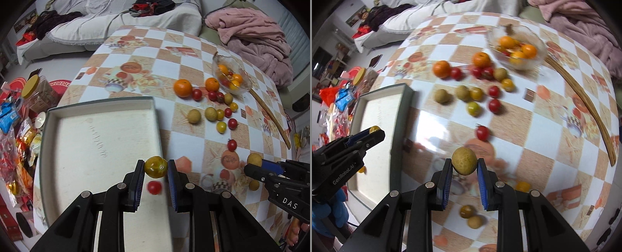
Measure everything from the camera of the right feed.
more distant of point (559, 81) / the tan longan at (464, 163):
point (559, 81)
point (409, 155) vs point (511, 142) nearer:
point (511, 142)
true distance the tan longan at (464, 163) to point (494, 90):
13.5 centimeters
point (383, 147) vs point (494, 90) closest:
point (494, 90)
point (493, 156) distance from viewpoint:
17.9 centimeters
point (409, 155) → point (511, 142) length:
18.5 centimeters
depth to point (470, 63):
22.3 centimeters
